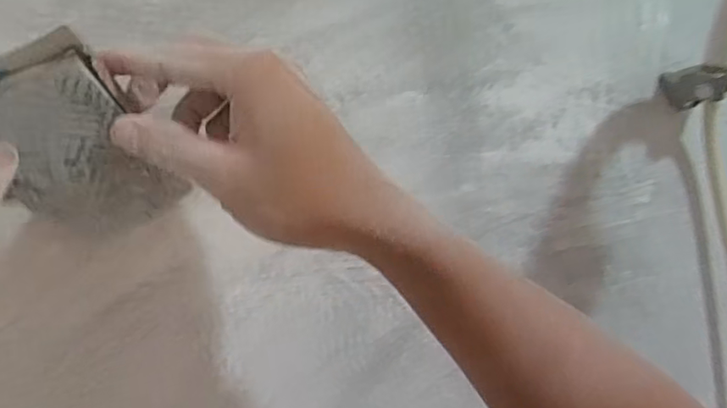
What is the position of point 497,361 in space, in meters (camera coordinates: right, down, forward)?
(0.067, 0.078, 0.270)

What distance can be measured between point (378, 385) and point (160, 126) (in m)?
0.257

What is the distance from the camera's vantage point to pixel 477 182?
1.426ft

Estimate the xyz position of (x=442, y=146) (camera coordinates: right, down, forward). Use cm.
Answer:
(6.3, -4.5, 42.8)

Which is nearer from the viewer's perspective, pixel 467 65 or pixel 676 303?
pixel 467 65

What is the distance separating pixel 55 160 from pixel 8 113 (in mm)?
33

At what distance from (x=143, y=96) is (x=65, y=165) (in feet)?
0.162

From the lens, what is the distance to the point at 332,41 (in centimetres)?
39.7

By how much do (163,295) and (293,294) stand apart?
85mm

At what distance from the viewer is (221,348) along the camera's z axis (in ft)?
1.287

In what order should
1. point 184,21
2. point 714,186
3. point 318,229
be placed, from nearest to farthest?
point 318,229 → point 184,21 → point 714,186

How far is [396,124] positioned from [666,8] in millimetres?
275

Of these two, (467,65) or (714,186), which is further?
(714,186)

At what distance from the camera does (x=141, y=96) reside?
0.975 ft

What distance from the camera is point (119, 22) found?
36.1 cm

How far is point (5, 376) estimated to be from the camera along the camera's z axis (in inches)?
14.24

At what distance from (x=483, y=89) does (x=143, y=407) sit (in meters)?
0.330

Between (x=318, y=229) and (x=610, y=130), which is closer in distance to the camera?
(x=318, y=229)

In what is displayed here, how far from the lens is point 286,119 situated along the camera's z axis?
25.3cm

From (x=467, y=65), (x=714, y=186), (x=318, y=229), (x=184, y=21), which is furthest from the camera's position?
(x=714, y=186)

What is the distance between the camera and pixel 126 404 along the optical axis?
38.2 cm

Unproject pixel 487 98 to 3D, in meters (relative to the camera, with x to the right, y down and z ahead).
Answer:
(0.100, -0.084, 0.431)

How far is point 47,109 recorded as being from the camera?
0.863ft
